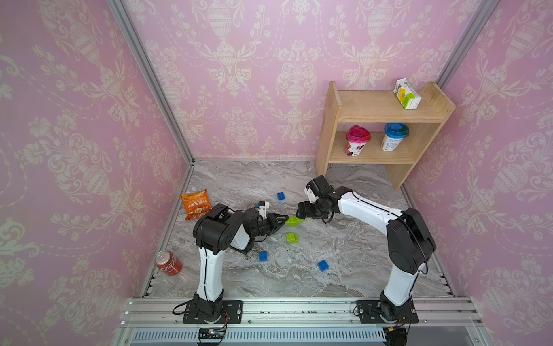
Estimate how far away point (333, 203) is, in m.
0.68
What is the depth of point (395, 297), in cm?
62.4
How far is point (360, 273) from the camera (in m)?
0.84
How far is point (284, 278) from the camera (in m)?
0.83
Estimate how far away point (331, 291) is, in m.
0.80
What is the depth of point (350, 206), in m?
0.62
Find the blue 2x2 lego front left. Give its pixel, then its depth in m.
(263, 257), 0.862 m
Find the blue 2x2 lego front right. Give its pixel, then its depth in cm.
(323, 265), 83.8 cm
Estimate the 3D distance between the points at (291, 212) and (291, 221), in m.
0.07
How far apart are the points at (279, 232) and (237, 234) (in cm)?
30.7
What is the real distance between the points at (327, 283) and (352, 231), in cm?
26.1
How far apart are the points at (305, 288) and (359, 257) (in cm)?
25.8
